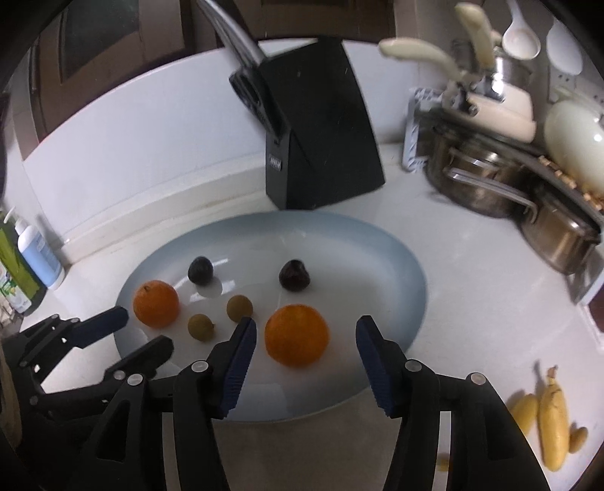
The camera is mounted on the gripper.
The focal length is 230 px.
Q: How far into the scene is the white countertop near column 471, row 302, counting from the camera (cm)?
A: about 18.8 cm
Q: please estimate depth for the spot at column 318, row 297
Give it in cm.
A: about 20.8 cm
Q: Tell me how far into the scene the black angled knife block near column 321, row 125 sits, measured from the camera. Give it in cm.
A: about 23.5 cm
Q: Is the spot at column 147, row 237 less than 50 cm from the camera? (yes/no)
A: yes
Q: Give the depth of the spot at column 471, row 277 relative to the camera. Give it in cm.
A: about 21.0 cm
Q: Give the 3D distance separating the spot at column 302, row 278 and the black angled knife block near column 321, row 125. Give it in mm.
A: about 175 mm
